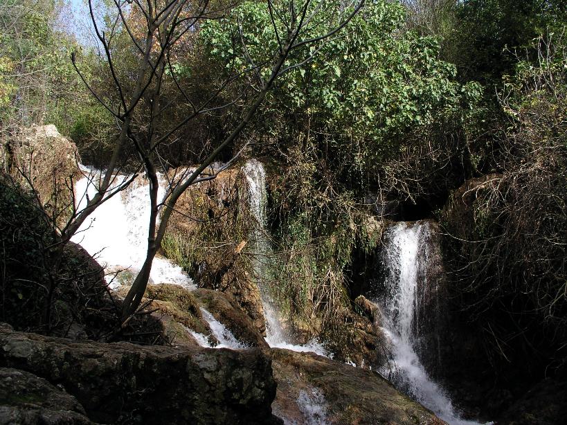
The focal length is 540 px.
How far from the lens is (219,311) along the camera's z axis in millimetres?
8547

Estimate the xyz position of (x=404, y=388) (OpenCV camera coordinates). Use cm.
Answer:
(210, 305, 942)

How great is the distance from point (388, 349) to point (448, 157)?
169 inches

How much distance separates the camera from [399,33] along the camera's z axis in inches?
699

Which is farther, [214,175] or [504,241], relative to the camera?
[504,241]

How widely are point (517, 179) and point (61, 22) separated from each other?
21.5 meters

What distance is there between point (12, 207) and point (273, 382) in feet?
12.0

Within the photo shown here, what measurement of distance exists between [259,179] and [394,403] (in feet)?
19.9

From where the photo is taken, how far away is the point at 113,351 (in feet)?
9.77

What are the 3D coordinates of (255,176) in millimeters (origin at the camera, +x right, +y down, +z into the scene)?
(-592, -759, 11344)

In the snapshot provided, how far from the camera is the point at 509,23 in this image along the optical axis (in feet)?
45.6

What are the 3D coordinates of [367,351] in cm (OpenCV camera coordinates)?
(154, 254, 993)

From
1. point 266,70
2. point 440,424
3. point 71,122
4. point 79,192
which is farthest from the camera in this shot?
point 71,122

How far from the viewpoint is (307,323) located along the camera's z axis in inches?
415

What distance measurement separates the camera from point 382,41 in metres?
11.6

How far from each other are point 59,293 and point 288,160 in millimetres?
7641

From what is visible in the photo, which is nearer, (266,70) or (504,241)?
(504,241)

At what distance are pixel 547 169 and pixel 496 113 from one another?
12.5 ft

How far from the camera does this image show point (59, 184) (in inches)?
416

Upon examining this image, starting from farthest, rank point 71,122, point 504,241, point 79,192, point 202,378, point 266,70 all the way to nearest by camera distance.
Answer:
point 71,122
point 79,192
point 266,70
point 504,241
point 202,378

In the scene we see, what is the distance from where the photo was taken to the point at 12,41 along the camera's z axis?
15453mm

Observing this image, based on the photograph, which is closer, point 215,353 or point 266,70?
point 215,353

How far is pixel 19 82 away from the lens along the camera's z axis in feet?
48.6
